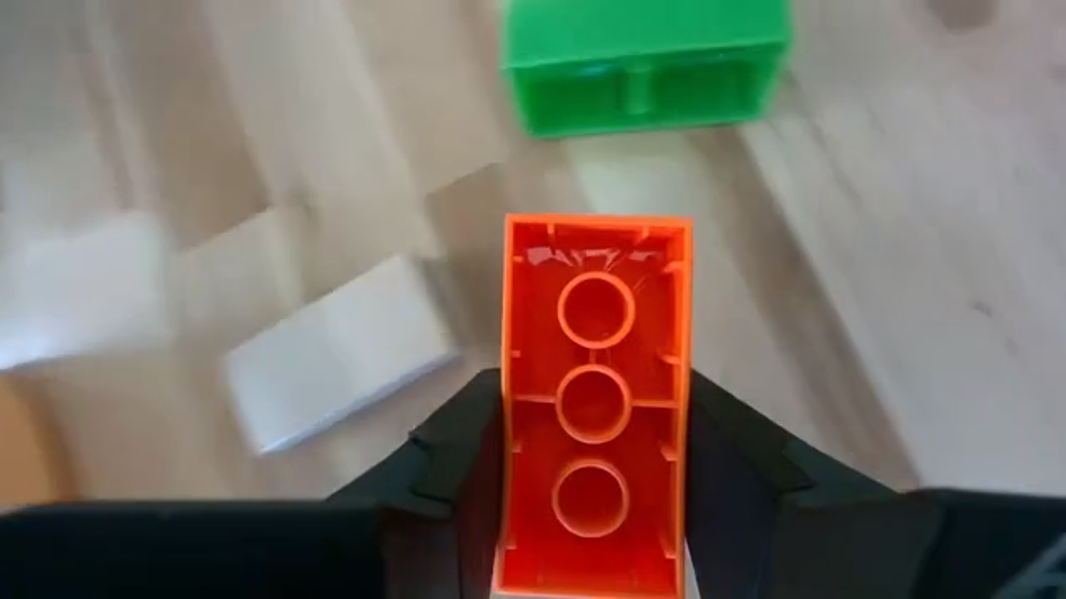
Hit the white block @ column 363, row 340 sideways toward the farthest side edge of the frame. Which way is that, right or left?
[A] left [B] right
B
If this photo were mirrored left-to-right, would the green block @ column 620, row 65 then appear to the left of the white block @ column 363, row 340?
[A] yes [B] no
A
